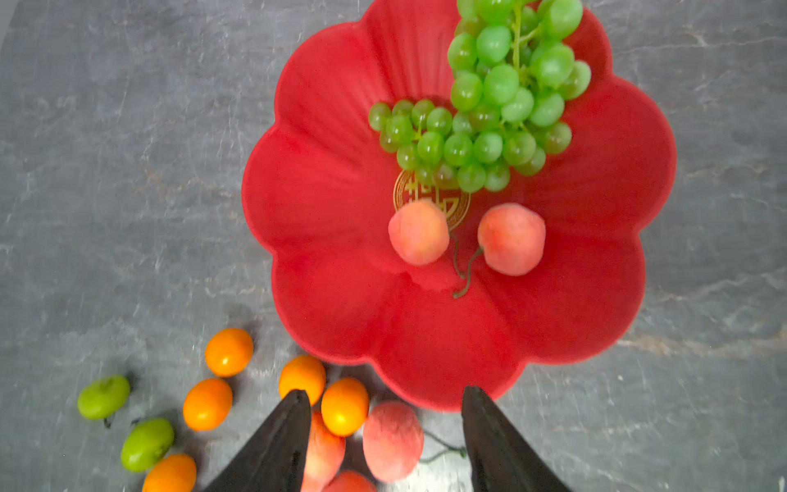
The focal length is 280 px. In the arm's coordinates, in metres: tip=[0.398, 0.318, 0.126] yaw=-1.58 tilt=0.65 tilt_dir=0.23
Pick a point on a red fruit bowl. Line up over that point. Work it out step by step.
Red fruit bowl: at (324, 192)
Going straight down, the gripper lands at: (409, 355)
Error right in the image ≈ -0.068 m
Error up in the image ≈ 0.109 m
Image right, in the arm's axes = (cos(yaw), sin(yaw)) = (cos(-1.58), sin(-1.58)) = (-0.009, -1.000)
Image up, in the arm's axes = (-sin(yaw), cos(yaw)) = (1.000, -0.009)
Move = error right × image right + error up × image up = -0.068 × (-0.009, -1.000) + 0.109 × (1.000, -0.009) = (0.110, 0.067) m
Target = tip + move = (0.398, 0.318) + (0.110, 0.067) = (0.508, 0.385) m
Length of the move = √(0.110² + 0.067²) = 0.129 m
Lined up before moving (within 0.02 m)? 0.129 ≥ 0.02, so no
